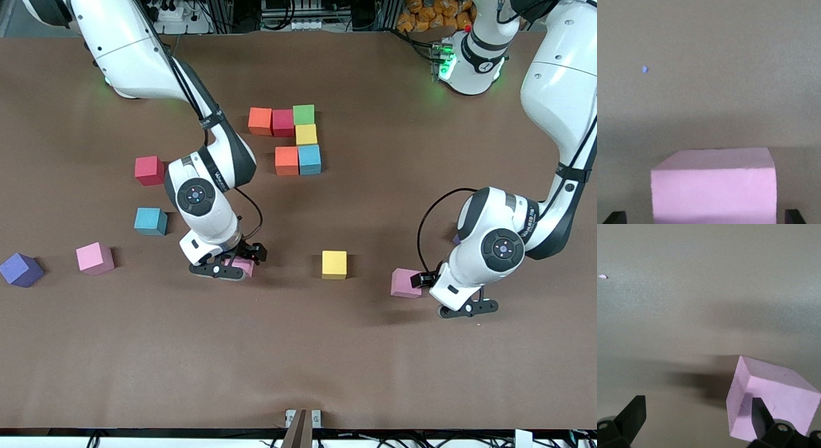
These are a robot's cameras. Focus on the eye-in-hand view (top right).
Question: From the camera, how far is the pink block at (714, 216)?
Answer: 13.3 cm

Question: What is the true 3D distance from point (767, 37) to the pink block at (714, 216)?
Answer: 12.2 cm

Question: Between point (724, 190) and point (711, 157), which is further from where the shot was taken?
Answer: point (711, 157)

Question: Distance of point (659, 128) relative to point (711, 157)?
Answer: 5.4 cm

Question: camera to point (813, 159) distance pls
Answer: 18.3 cm

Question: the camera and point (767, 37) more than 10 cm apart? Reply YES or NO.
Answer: YES

